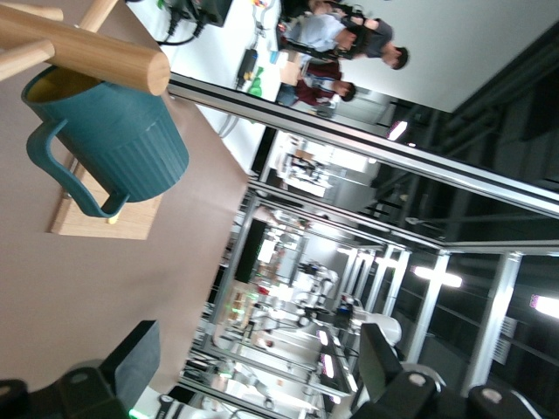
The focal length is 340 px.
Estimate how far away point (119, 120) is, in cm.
22.4
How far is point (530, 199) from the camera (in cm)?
69.1
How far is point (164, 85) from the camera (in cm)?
20.5
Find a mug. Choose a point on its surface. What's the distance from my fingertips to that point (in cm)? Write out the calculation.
Where the fingertips would meet: pixel (260, 341), depth ≈ 16.4 cm
Mug: pixel (117, 128), depth ≈ 22.6 cm
Forward = object depth - fingertip depth = 22.6 - 16.4 = 6.2 cm
Right of the fingertips ≈ -10.0 cm
Down from the fingertips ≈ -11.9 cm
Distance = √(forward² + right² + down²) = √(6.2² + (-10.0)² + (-11.9)²) = 16.7 cm
